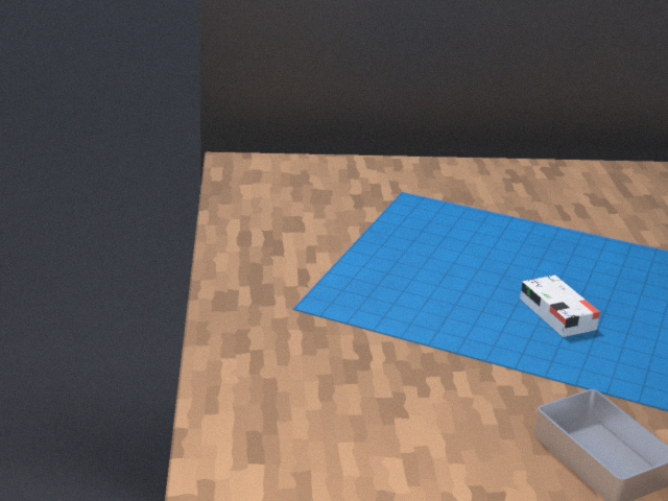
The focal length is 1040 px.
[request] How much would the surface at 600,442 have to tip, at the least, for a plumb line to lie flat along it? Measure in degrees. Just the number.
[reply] 90
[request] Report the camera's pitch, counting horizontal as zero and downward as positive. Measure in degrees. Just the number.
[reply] 28
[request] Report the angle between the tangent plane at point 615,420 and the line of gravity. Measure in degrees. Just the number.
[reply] 0
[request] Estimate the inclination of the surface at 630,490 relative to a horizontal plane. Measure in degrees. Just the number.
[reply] 90
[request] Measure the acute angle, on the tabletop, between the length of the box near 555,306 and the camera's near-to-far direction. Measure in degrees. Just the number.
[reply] 25
